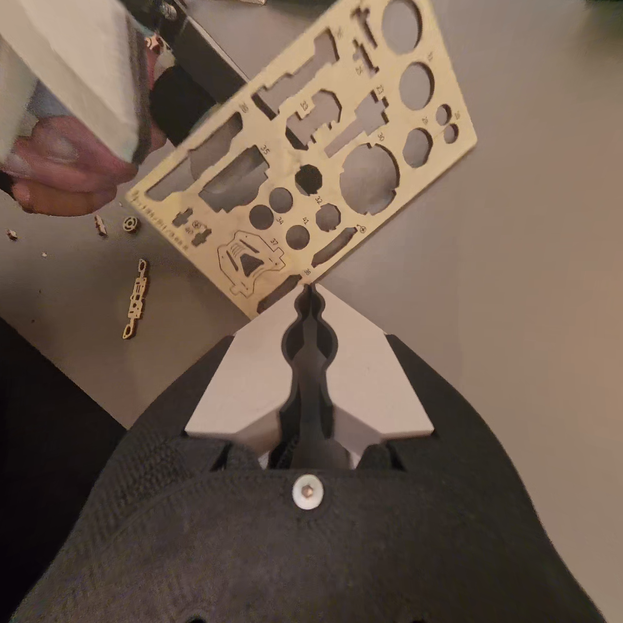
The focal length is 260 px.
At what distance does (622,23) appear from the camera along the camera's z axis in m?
0.147

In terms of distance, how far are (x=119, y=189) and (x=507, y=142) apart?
274mm

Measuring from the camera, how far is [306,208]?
135mm

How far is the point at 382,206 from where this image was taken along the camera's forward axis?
0.156m

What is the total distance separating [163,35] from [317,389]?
18.6 centimetres

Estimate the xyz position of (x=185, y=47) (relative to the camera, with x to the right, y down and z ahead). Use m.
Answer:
(-0.056, -0.117, 0.116)

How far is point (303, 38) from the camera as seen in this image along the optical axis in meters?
0.106

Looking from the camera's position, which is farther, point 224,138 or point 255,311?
point 255,311

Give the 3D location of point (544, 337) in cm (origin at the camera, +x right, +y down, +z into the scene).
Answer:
(11.0, 1.2, 12.3)

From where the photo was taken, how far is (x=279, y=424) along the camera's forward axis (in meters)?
0.069

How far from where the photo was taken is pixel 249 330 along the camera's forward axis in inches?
3.82

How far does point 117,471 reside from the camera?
5.6cm

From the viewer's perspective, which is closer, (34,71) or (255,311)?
(34,71)

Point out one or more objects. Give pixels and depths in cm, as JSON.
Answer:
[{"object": "wooden sheet", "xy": [303, 162], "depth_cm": 12.8}]

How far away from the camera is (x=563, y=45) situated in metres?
0.153

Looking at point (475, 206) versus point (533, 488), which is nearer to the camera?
point (533, 488)

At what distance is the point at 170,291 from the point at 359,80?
16.1cm

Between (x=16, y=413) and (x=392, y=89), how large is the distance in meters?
0.311
